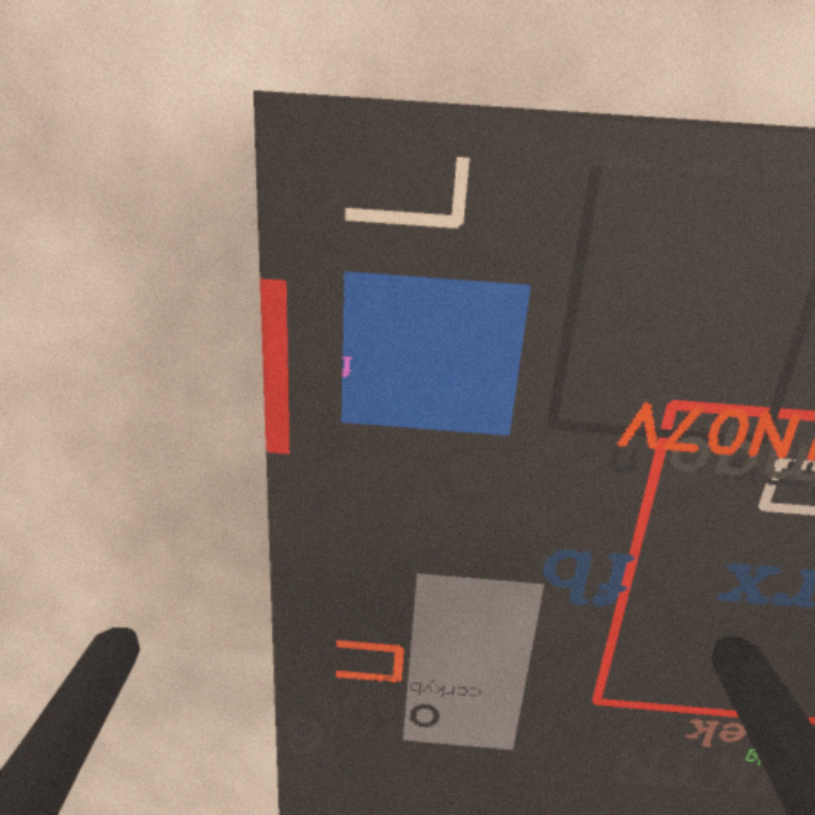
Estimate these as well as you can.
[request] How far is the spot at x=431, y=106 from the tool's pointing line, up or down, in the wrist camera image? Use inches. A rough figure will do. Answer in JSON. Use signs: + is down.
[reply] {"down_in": -3}
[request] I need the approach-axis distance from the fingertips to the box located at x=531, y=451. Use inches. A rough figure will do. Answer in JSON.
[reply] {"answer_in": 1}
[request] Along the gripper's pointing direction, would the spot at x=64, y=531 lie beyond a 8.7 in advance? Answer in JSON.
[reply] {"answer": false}
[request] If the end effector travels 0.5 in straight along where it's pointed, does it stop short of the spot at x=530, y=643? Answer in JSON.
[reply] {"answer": true}
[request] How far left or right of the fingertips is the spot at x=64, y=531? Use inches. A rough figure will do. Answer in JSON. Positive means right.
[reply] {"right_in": -5}
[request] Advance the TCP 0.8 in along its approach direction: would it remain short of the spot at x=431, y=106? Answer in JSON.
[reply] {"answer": true}
